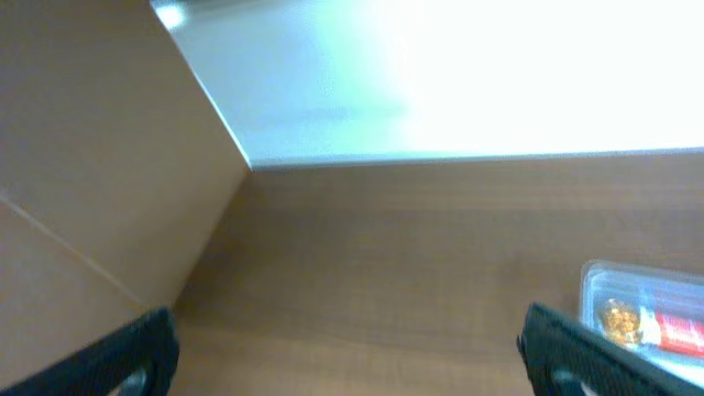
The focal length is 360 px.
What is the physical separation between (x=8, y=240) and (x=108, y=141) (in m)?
0.197

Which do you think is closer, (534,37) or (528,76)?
(534,37)

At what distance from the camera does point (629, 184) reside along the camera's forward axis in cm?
60.8

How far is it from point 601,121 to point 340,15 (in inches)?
19.72

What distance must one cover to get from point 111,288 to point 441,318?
52.8 centimetres

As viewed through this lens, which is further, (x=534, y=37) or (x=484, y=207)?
(x=484, y=207)

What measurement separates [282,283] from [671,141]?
2.465ft

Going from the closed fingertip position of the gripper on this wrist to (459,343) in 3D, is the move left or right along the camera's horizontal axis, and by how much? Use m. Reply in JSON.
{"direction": "right", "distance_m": 0.150}

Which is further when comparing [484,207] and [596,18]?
[484,207]

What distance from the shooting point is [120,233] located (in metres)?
0.594

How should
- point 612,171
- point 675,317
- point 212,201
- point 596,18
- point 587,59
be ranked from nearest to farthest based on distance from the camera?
point 675,317, point 596,18, point 587,59, point 612,171, point 212,201

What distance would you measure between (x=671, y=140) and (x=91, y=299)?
101.8 centimetres

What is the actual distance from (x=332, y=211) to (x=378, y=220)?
105 millimetres

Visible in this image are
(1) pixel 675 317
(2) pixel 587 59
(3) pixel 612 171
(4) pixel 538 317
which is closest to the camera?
(4) pixel 538 317

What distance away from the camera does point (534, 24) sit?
1.791 feet

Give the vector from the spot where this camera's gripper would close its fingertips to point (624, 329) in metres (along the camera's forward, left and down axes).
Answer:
(0.319, -0.318, 0.119)

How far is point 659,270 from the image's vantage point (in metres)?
0.502

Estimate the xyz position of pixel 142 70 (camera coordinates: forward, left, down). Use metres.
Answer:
(0.640, 0.382, -0.232)

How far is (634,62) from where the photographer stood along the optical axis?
55.6 centimetres

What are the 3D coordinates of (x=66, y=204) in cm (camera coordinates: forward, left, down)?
(51.6, 42.0, 0.7)

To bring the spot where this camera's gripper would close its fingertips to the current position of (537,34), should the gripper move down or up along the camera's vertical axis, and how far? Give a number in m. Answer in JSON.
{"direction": "up", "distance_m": 0.292}

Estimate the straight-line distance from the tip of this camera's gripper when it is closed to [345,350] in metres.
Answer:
0.484

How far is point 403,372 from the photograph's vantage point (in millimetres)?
496

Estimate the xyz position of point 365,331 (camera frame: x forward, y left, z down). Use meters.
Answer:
(0.549, -0.018, 0.204)

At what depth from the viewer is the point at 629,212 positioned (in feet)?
1.882

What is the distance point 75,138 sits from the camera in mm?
530

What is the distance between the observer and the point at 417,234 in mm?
648
